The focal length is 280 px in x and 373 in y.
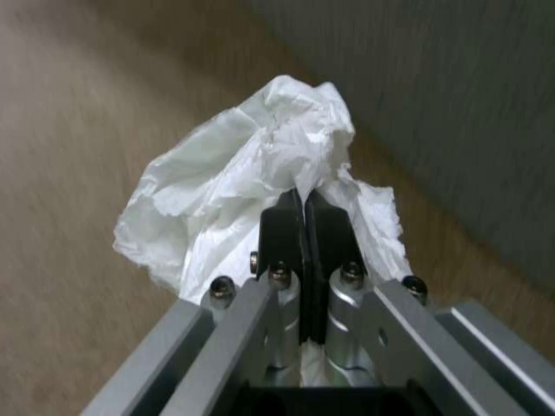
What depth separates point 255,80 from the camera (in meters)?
0.366

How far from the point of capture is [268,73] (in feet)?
1.205

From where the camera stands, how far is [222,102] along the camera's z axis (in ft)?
1.183

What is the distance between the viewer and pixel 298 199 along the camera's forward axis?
13.5 centimetres
